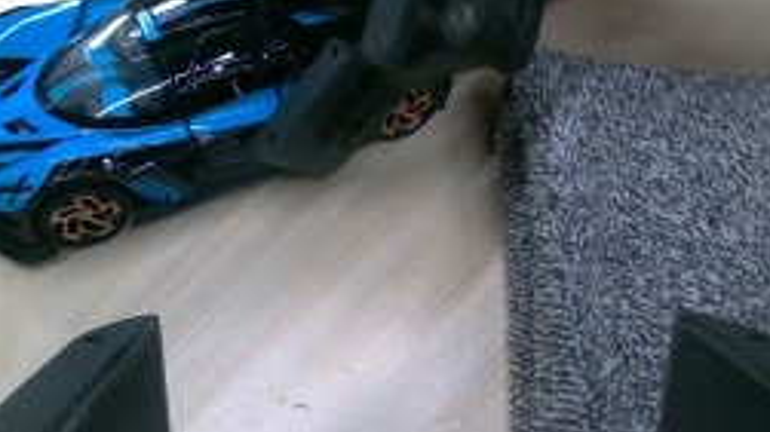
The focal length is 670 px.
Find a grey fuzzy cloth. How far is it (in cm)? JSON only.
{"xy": [710, 194], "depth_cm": 16.5}
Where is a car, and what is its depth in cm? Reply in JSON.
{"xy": [118, 87], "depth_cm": 16.8}
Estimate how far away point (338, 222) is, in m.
0.18
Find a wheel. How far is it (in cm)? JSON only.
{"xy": [84, 212], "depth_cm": 16.6}
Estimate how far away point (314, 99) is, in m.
0.16
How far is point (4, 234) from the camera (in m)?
0.17
